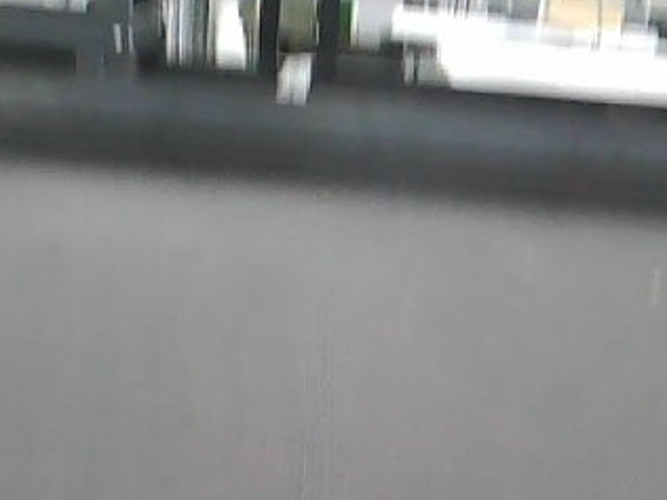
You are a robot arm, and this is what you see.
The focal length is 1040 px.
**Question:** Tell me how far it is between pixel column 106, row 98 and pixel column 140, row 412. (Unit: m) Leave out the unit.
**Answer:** 0.516

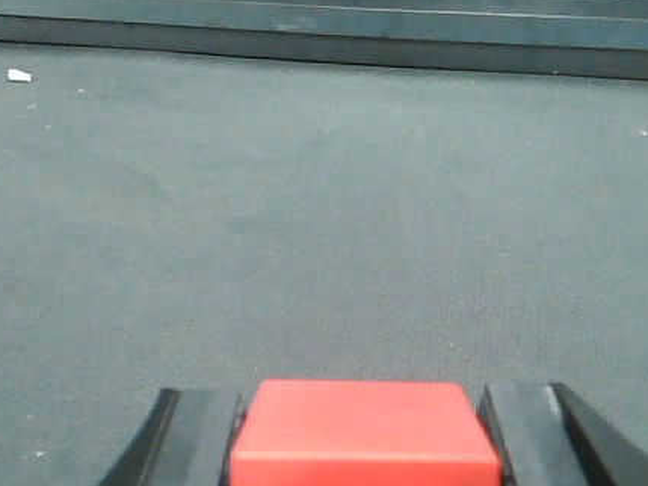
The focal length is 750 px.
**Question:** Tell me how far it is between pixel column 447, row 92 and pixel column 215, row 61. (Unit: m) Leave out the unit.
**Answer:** 0.346

